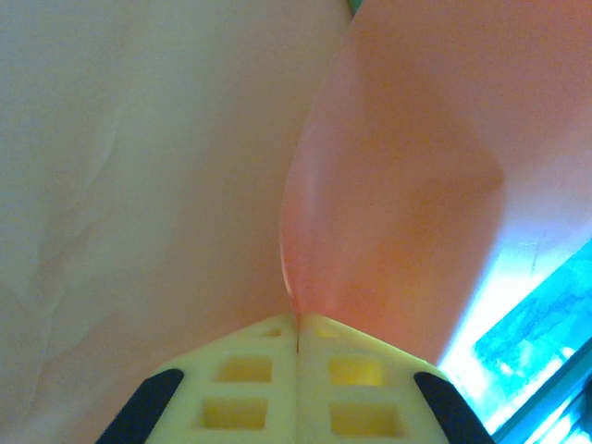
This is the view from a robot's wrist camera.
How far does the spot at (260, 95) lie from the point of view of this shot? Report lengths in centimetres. 9.0 centimetres
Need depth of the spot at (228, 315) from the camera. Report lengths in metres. 0.101 metres
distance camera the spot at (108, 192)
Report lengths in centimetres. 7.9 centimetres
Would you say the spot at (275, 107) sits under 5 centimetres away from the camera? No
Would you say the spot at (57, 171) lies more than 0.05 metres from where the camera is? Yes
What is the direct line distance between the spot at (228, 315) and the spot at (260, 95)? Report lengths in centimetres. 5.9 centimetres
